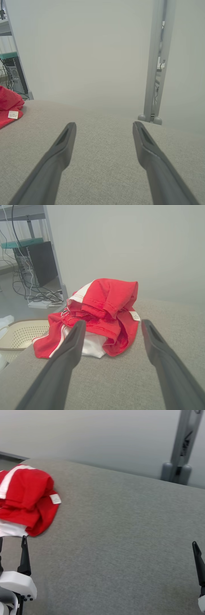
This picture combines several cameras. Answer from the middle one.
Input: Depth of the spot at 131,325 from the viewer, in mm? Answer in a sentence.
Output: It's roughly 315 millimeters from the lens.
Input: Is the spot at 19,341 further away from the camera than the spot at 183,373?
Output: Yes.
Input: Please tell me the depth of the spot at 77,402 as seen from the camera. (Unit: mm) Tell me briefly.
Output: 210 millimeters.
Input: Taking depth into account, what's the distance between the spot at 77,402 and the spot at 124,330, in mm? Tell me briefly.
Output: Somewhere around 151 millimeters.
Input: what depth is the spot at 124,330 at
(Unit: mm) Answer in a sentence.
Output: It's about 289 millimeters away.
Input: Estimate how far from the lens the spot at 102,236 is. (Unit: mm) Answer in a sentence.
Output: The spot at 102,236 sits about 761 millimeters away.
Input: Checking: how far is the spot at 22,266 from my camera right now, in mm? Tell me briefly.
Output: About 1632 millimeters from the camera.
